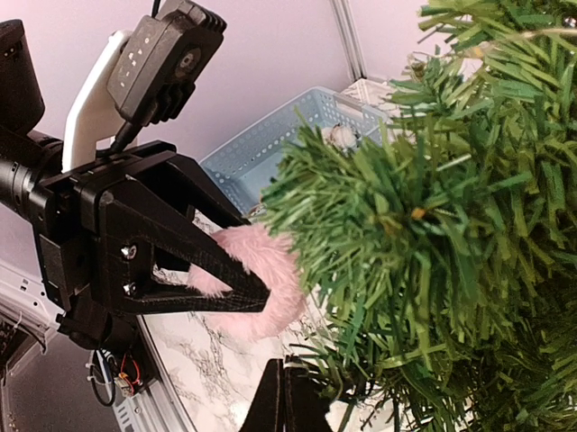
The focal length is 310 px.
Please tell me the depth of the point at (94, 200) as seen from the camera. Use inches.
around 4.2 in
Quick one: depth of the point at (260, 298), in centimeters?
around 12.8 cm
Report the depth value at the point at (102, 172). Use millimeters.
around 119 mm
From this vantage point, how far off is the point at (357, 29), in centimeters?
around 64.1 cm
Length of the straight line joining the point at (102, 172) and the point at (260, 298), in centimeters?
around 8.8 cm
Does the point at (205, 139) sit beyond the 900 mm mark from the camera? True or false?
false
